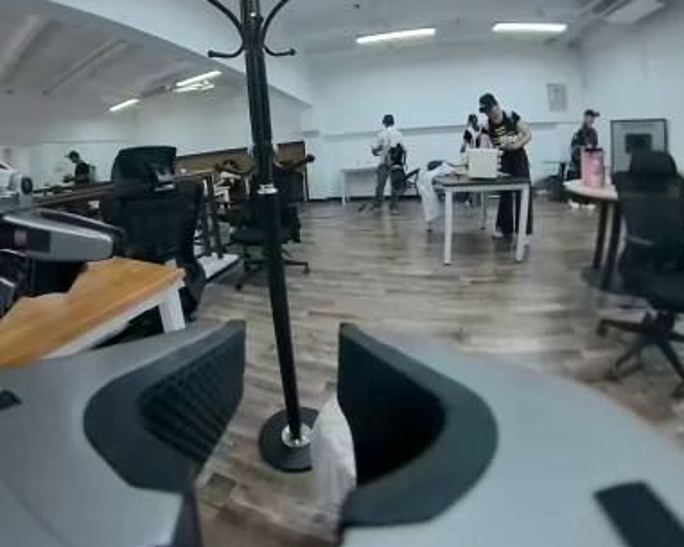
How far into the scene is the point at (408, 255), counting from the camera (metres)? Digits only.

2.76

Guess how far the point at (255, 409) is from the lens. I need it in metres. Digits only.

1.17

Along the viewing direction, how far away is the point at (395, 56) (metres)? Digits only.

4.08

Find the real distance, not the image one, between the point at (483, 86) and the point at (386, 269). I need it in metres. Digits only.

4.29

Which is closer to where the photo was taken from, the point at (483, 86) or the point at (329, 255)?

point at (329, 255)

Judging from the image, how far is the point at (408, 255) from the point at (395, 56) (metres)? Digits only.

4.07

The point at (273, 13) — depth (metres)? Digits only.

0.45

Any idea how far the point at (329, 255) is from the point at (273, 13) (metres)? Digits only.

2.46

